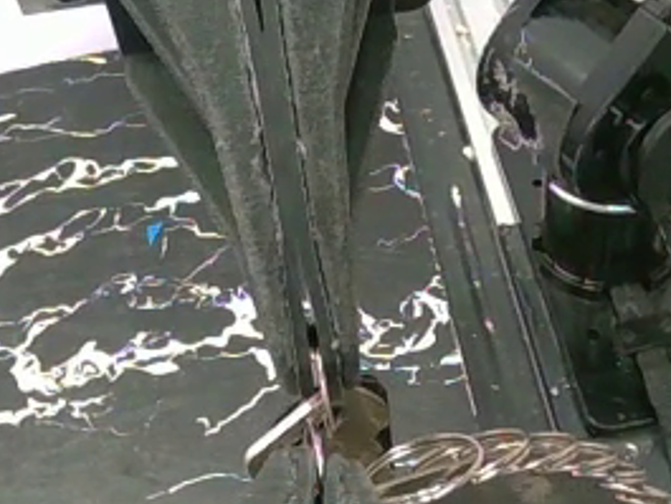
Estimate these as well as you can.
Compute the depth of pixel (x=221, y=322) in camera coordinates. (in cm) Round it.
approx. 49cm
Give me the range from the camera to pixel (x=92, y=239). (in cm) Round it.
approx. 54cm
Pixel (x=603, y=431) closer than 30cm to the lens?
no
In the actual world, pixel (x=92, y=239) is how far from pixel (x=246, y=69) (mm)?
approx. 423mm
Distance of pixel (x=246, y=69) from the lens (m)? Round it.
approx. 0.14m
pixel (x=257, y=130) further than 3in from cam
yes
